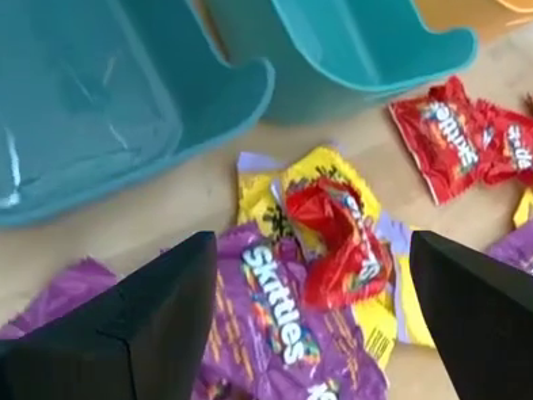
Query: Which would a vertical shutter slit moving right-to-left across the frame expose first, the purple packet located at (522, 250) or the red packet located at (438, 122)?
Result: the purple packet
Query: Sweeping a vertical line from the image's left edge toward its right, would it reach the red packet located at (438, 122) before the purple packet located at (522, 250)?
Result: yes
